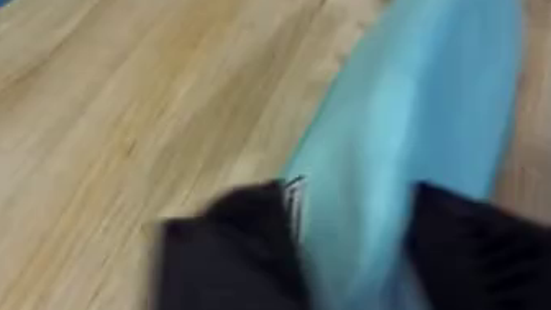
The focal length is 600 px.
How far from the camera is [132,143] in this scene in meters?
0.314

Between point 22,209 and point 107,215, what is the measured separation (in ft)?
0.141

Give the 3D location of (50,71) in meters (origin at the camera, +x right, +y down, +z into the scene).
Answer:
(-0.135, -0.050, 0.344)

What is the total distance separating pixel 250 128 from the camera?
32.5cm

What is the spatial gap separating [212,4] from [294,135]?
123 millimetres

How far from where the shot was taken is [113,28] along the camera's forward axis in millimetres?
371

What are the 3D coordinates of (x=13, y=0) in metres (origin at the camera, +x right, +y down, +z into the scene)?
(-0.176, -0.104, 0.384)

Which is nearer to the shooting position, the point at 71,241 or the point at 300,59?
the point at 71,241

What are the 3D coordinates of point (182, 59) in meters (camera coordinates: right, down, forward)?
(-0.056, -0.057, 0.356)

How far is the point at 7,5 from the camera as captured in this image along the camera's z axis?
0.380 m

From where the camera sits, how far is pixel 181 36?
369mm

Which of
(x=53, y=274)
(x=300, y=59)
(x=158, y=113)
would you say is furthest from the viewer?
(x=300, y=59)

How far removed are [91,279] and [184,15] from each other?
191 mm

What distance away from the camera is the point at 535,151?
32.8 cm

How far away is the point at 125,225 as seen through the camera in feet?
0.926

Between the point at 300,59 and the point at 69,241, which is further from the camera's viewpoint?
the point at 300,59

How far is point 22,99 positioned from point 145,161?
0.087 meters

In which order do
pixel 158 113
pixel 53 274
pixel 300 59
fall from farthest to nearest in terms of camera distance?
pixel 300 59 > pixel 158 113 > pixel 53 274

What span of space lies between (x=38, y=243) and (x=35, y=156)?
54 millimetres

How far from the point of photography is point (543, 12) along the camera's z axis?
0.402 metres

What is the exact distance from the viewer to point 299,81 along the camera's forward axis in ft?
1.150

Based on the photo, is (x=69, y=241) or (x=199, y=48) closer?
(x=69, y=241)

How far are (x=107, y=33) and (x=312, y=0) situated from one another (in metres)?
0.136
